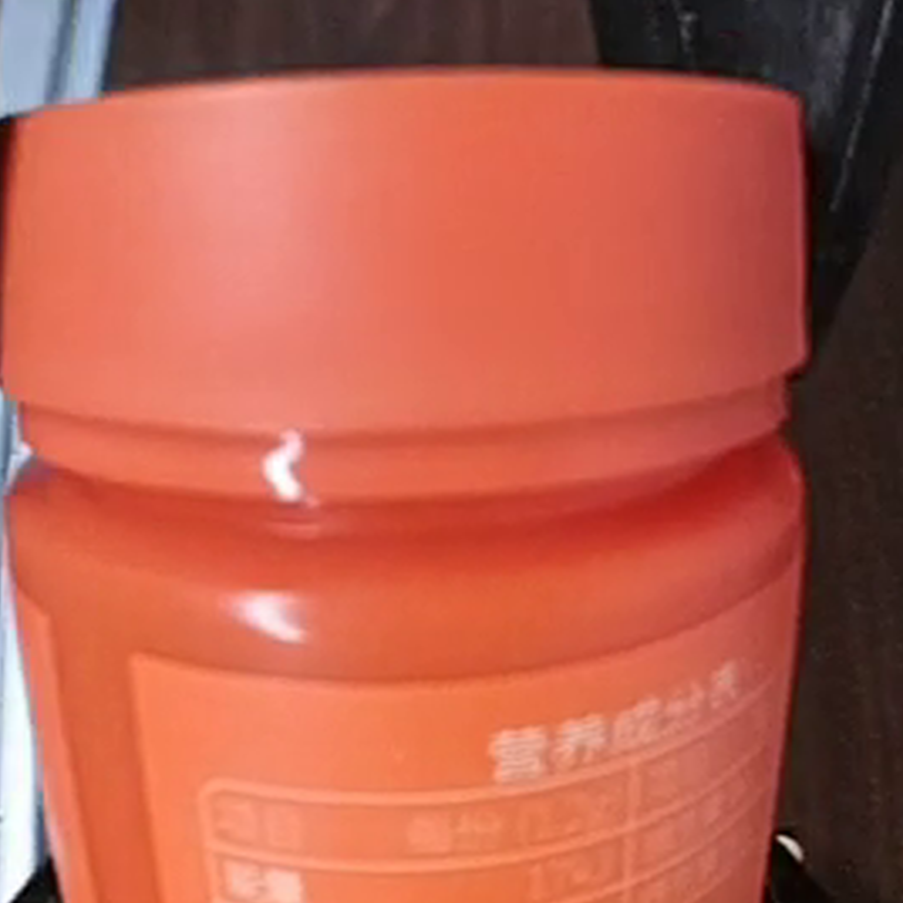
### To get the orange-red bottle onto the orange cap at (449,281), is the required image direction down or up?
up

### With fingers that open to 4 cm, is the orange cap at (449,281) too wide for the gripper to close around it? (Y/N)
N

